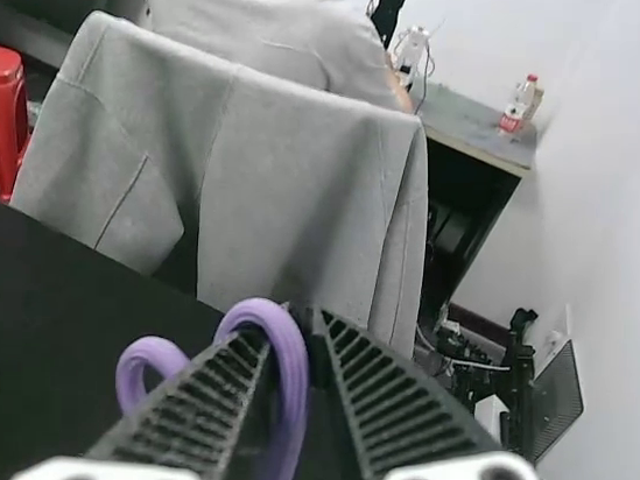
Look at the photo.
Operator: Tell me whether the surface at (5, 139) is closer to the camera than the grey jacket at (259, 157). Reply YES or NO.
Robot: NO.
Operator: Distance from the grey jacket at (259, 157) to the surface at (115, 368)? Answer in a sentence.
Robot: Measured point to point, the surface at (115, 368) and the grey jacket at (259, 157) are 31.3 cm apart.
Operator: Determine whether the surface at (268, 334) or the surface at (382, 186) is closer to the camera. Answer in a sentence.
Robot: Comparing how far the surface at (268, 334) and the surface at (382, 186) are from the camera, the nearer is the surface at (268, 334).
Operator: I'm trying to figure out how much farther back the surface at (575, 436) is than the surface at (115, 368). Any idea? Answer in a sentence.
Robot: The depth offset of the surface at (575, 436) relative to the surface at (115, 368) is 65.2 cm.
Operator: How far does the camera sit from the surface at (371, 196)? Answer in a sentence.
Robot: The surface at (371, 196) appears at a camera distance of 74.1 cm.
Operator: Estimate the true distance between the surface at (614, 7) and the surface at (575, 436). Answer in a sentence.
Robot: Measured point to point, the surface at (614, 7) and the surface at (575, 436) are 129.6 cm apart.
